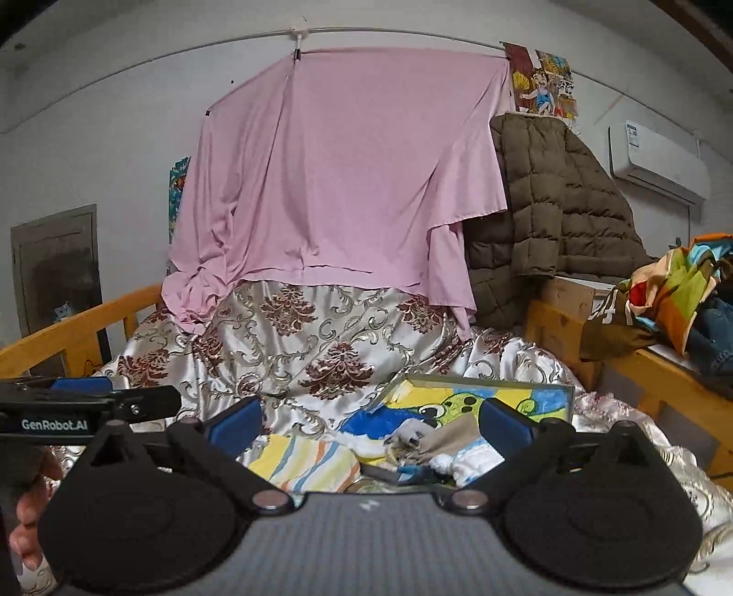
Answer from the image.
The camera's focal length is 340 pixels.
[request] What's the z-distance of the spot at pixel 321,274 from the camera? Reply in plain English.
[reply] Close to 99.3 centimetres.
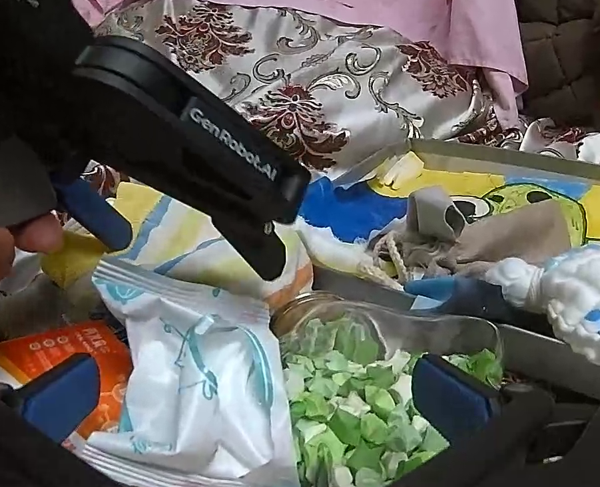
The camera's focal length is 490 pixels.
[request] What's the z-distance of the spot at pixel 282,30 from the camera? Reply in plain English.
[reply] Close to 71.5 centimetres.
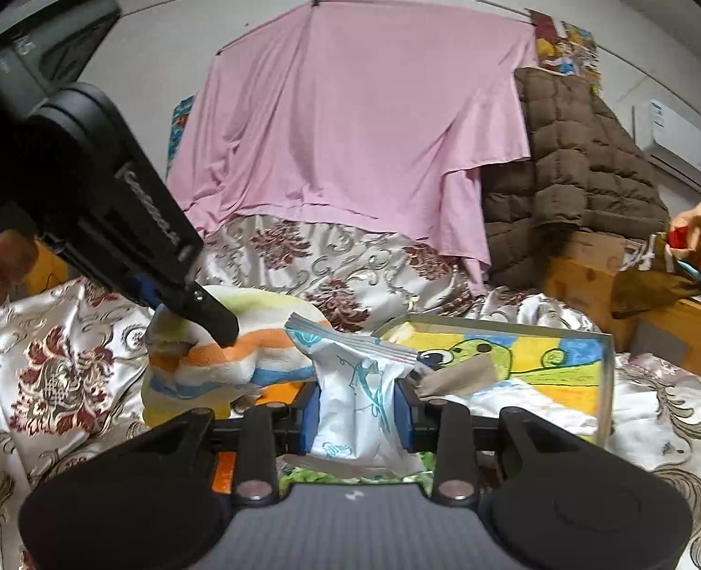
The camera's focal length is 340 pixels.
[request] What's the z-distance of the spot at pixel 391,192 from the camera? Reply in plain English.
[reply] Close to 111.5 centimetres.
